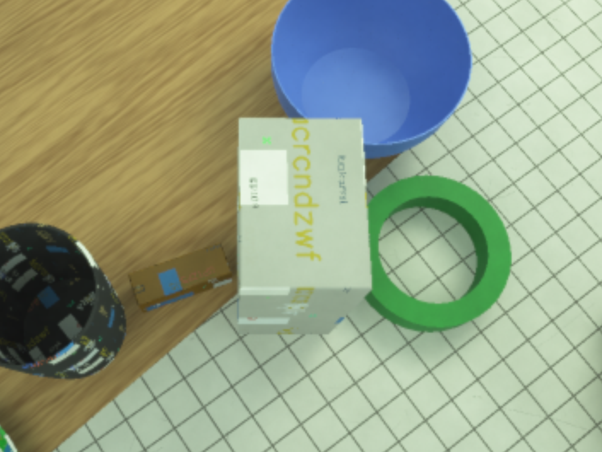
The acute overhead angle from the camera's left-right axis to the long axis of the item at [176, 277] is 21 deg.
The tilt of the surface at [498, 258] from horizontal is 0 deg.
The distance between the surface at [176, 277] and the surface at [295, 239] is 143 mm.
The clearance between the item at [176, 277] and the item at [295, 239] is 4 mm.
